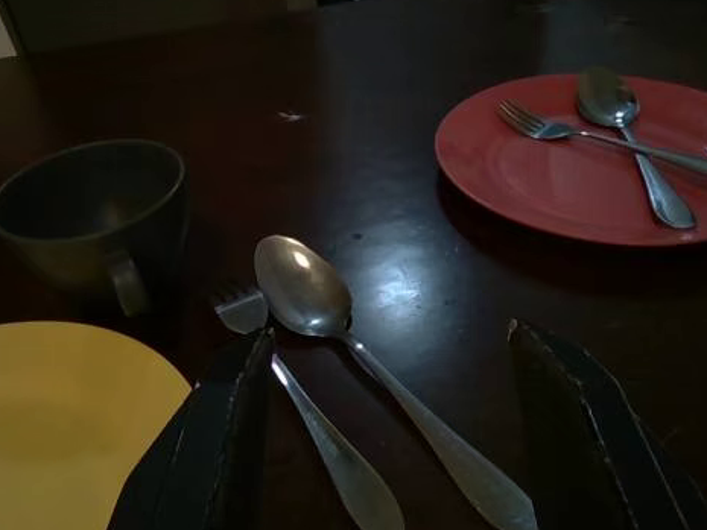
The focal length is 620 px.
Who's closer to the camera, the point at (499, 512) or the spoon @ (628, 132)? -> The point at (499, 512).
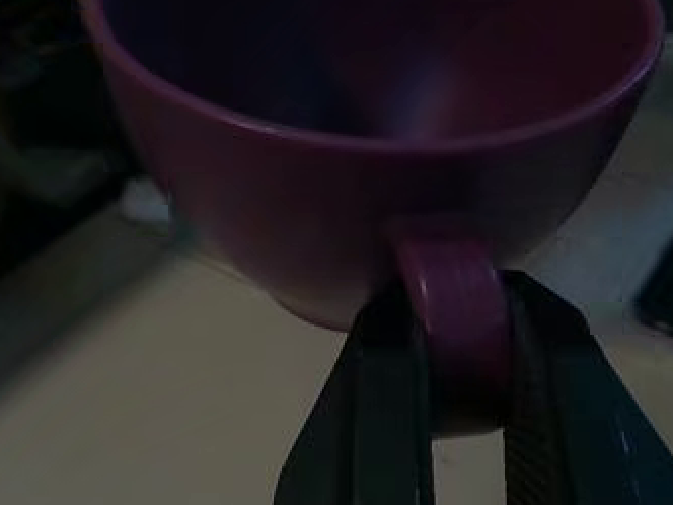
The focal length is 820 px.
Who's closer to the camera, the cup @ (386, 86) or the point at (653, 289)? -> The cup @ (386, 86).
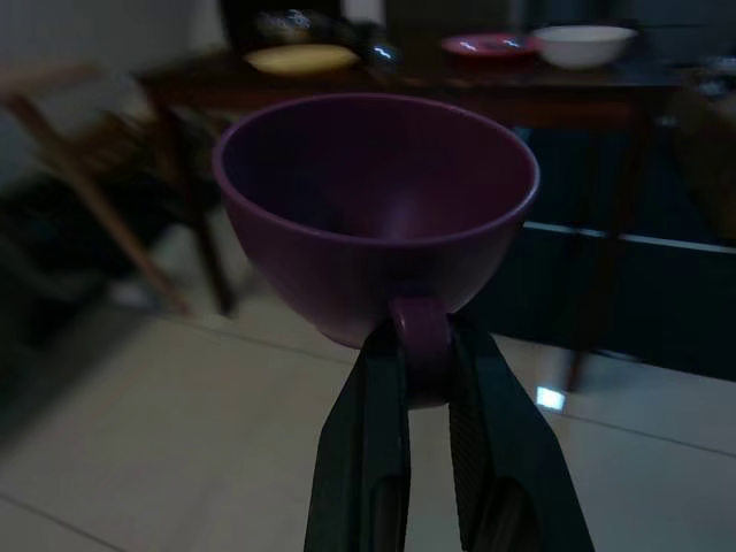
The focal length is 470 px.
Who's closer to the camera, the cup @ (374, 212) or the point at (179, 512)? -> The cup @ (374, 212).
